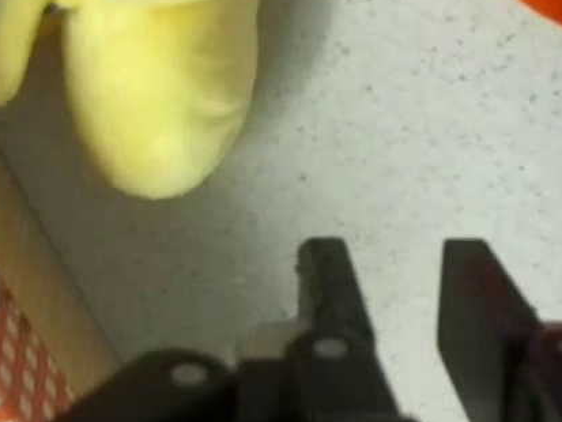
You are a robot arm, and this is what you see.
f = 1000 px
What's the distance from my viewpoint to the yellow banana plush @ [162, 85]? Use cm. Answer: 23.3
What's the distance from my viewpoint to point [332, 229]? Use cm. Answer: 31.5
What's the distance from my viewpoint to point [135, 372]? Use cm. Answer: 12.1
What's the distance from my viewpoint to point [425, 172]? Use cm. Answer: 30.3
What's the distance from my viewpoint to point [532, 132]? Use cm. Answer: 29.3
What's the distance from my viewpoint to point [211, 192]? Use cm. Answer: 31.2
